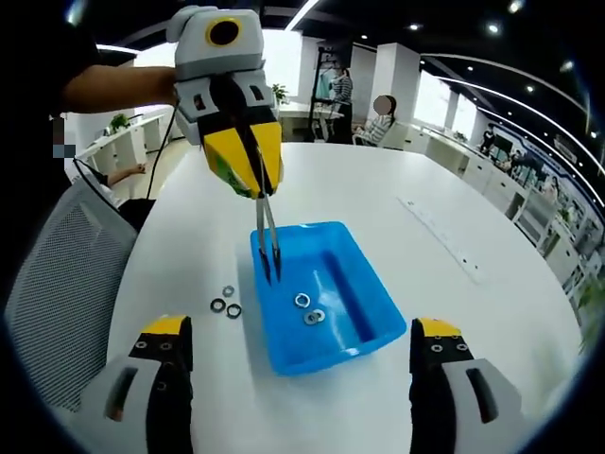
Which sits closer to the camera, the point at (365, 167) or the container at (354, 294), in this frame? The container at (354, 294).
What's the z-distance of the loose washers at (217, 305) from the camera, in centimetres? 20.9 cm.
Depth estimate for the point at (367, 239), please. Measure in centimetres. 32.5 cm.
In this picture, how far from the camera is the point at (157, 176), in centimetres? 208.3 cm.
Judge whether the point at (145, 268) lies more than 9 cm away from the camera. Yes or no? Yes.
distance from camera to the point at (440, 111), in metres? 3.698 m.
